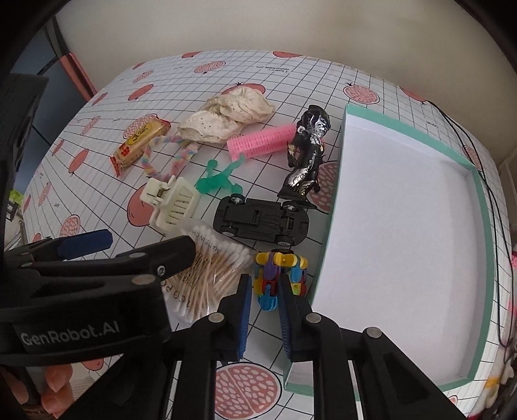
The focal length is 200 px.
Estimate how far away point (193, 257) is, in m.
0.11
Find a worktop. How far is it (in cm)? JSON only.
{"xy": [326, 80], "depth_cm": 26.9}
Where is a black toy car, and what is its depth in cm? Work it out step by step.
Position in the image: (261, 221)
Edge pixels: (216, 209), (308, 229)
Apparent span = sqrt((308 - 216)^2 + (229 - 209)^2) = 94 px
Physical span: about 7.7 cm
Depth = focal length * physical span / apparent span = 200 * 7.7 / 94 = 16.4 cm
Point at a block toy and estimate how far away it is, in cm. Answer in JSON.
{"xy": [272, 267], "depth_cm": 12.9}
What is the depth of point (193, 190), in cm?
17.9
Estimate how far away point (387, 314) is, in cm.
13.9
